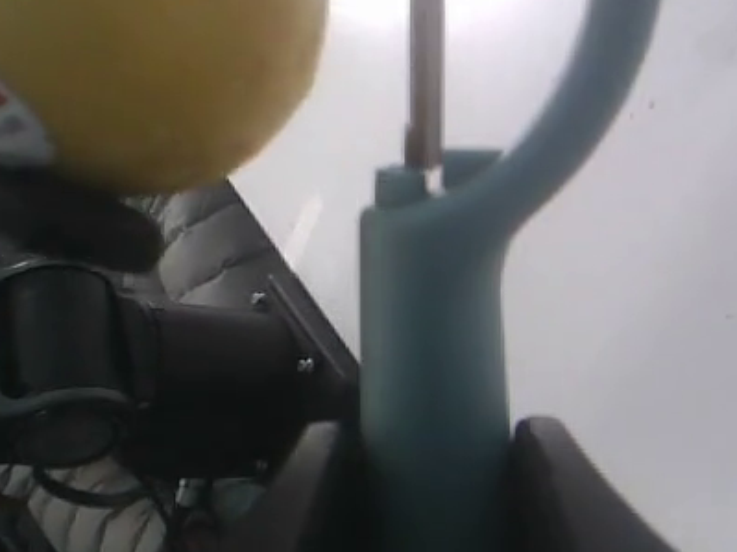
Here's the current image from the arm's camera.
How far off is the lemon at (102, 4) from the point at (135, 176)? Straight-line distance, the point at (135, 176) to the lemon at (102, 4): 25mm.
How far does the point at (135, 176) lie from the point of view of this shot? From where the picture was taken, the point at (135, 176) is about 116mm away.
Estimate the camera's range to the peeler at (434, 340). From where the picture was taken, the peeler at (434, 340) is about 103mm away.
Depth reading at the lemon at (102, 4)? Seen from the camera, the lemon at (102, 4) lies at a depth of 97mm.
